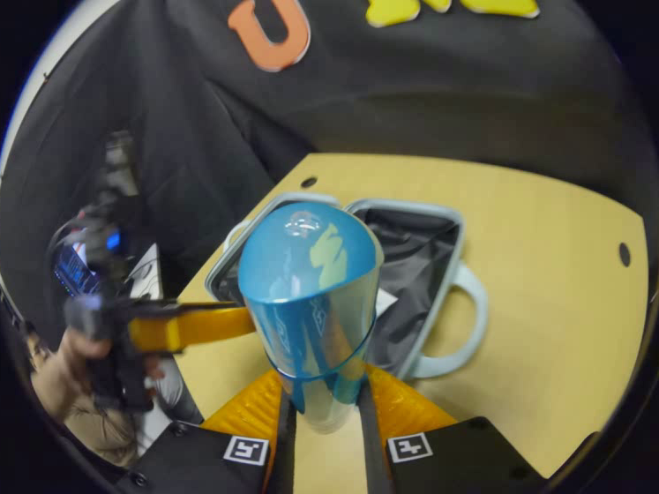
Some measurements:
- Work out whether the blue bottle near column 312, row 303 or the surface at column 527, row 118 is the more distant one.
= surface at column 527, row 118
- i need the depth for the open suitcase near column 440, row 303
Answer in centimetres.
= 32.9
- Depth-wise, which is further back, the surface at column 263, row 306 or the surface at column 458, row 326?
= surface at column 458, row 326
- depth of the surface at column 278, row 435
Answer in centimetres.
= 7.9
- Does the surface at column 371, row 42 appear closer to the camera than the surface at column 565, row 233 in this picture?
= no
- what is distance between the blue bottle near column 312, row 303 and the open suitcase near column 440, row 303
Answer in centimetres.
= 31.1
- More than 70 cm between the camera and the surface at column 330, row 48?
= no
